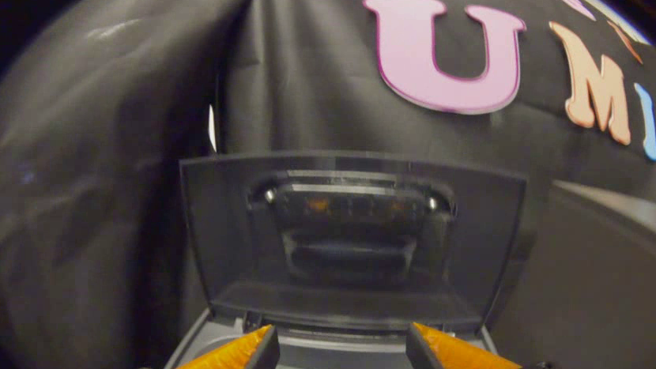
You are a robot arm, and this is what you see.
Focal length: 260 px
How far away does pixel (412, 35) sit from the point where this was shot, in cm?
35.7 cm.
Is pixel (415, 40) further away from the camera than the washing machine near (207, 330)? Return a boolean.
True
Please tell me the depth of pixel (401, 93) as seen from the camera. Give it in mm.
389 mm.
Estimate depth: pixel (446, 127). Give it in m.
0.394 m.
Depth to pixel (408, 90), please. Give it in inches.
15.0 in.
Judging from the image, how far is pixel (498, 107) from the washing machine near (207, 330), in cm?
58.6 cm.
